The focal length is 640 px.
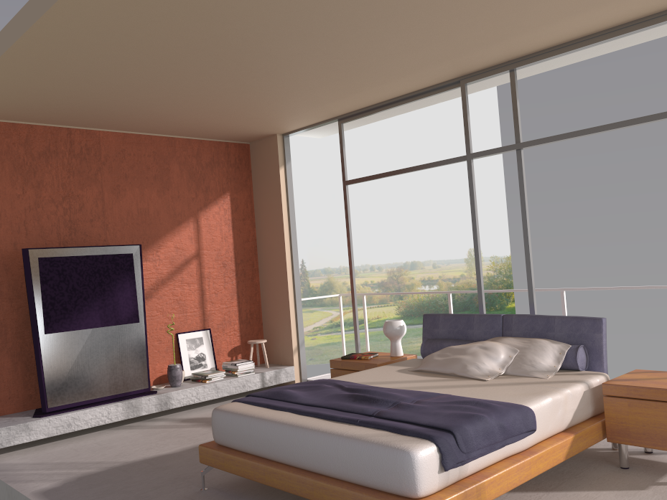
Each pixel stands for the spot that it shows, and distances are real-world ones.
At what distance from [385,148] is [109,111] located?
19.6 meters

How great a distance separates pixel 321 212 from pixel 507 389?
2087cm

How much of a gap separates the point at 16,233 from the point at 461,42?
4.58m

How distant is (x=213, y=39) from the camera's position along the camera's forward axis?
454cm

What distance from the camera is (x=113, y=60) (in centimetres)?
482

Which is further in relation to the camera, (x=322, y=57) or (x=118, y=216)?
(x=118, y=216)

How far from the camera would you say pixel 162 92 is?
5.76 m

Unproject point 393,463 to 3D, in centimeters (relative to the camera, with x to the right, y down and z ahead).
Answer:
(29, 105, 315)

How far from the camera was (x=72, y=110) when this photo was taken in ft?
20.1

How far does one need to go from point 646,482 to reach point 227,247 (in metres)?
5.37

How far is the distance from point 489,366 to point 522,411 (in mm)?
1050

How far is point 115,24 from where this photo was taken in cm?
415

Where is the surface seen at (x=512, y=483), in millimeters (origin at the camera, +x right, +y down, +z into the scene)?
(979, 1278, 3502)

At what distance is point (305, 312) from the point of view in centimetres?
2475

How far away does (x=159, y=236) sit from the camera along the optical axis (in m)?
7.34

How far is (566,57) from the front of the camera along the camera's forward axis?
568cm

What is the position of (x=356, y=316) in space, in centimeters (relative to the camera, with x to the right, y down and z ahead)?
(26, 76, 723)

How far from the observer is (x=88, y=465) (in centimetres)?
515

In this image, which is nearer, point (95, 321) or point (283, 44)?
point (283, 44)

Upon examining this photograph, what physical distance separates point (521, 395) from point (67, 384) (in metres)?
4.25

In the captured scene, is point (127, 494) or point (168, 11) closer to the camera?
point (168, 11)

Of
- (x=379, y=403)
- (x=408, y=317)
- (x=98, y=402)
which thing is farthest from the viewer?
(x=408, y=317)

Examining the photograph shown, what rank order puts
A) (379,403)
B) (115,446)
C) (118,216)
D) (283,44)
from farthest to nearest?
(118,216), (115,446), (283,44), (379,403)
